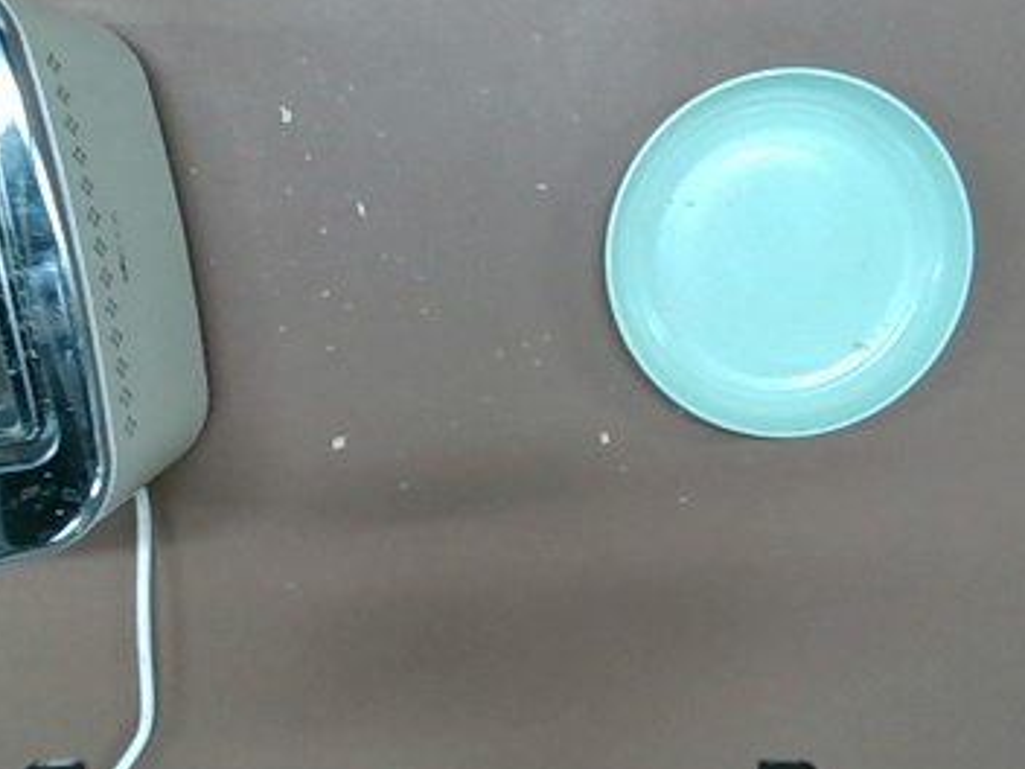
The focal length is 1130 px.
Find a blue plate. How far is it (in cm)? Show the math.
Pixel: (790, 237)
Edge pixels: (607, 253), (971, 253)
Size in pixels = 971 - 607 = 364 px
True size ≈ 19.7 cm
Distance from the camera = focal length * true size / size in pixels = 1130 * 19.7 / 364 = 61.2 cm
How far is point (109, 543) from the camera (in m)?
0.651
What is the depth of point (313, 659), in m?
0.662
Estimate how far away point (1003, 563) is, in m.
0.652
